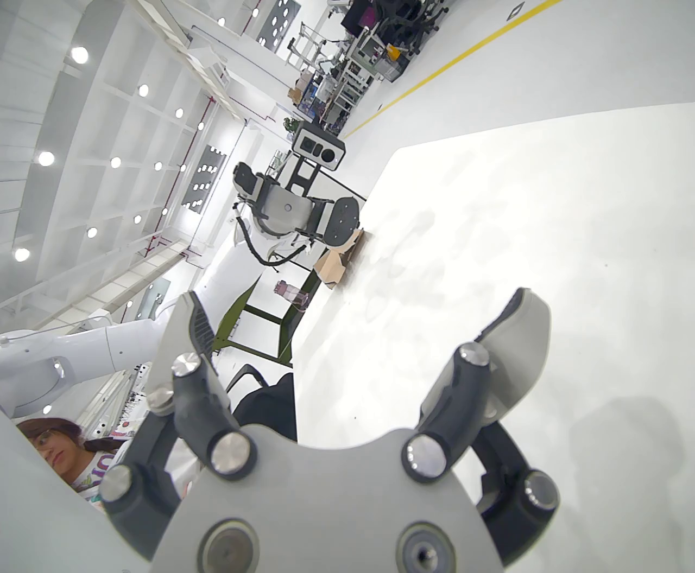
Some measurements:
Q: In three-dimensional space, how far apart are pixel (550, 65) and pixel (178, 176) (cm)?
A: 689.6 centimetres.
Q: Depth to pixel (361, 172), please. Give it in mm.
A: 3065 millimetres.
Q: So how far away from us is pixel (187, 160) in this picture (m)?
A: 5.915 metres.
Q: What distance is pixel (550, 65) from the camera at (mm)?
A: 1143 millimetres.
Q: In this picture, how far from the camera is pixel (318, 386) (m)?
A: 0.484 metres.
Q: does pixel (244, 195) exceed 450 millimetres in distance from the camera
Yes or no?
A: No.
